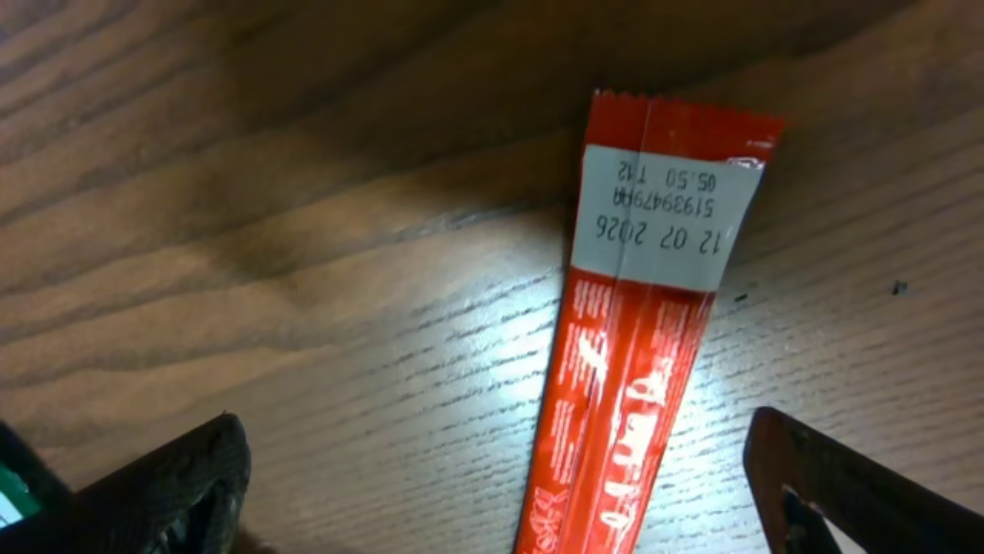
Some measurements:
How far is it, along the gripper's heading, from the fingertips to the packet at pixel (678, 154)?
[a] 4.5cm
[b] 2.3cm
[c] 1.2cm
[b]
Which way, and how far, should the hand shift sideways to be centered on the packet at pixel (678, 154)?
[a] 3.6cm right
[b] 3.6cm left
[a]
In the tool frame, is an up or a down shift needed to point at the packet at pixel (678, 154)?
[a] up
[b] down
[a]
